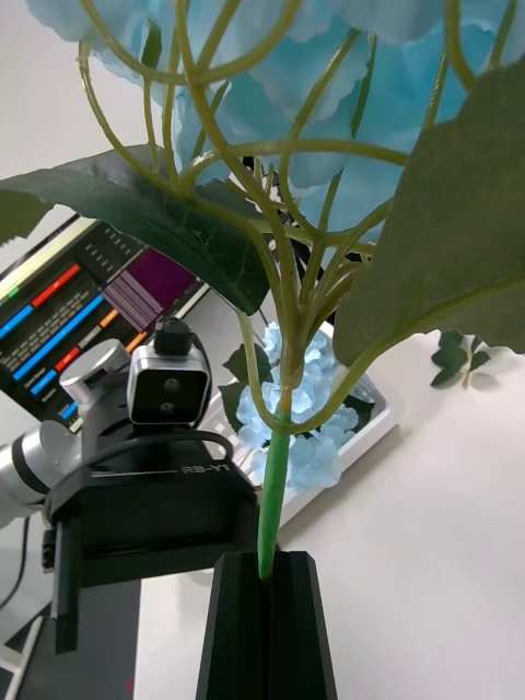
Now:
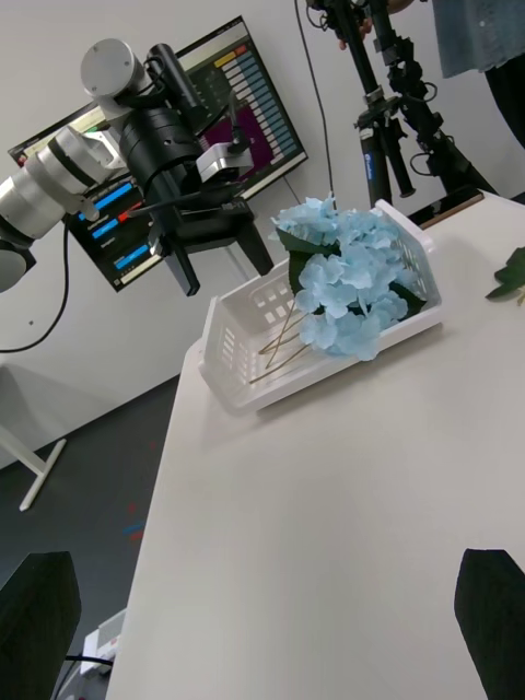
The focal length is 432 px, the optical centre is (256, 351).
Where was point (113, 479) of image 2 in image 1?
[102, 655]
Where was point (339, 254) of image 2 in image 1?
[271, 380]
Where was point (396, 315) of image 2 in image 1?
[348, 426]
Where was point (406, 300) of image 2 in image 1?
[354, 408]
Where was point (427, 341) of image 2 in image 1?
[387, 448]
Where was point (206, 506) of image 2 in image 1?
out of view
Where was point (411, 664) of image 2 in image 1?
out of view
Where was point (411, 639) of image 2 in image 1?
out of view
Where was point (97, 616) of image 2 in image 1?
out of view
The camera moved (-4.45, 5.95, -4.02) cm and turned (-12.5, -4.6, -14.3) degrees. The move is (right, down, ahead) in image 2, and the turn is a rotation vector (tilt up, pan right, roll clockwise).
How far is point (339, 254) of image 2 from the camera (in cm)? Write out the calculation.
Same point in image 1: (271, 380)
Lens distortion: small
With the camera's turn undone = (271, 380) rotated by (12.5, 4.6, 14.3) degrees = (310, 293)
Disparity in y = 293 − 254 = 39 px
Pixels from centre = 293 − 351 = -58 px
Depth = (focal length × move down − pixels from centre × move ahead) / disparity = (432 × 5.95 − (-58) × (-4.02)) / 39 = (2570.4 − 233.16) / 39 = 2337.24 / 39 = 59.9 cm
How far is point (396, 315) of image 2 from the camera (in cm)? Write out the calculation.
Same point in image 1: (348, 426)
Lens distortion: small
With the camera's turn undone = (348, 426) rotated by (12.5, 4.6, 14.3) degrees = (373, 357)
Disparity in y = 357 − 315 = 42 px
Pixels from centre = 357 − 351 = 6 px
Depth = (focal length × move down − pixels from centre × move ahead) / disparity = (432 × 5.95 − 6 × (-4.02)) / 42 = (2570.4 − (-24.12)) / 42 = 2594.52 / 42 = 61.8 cm
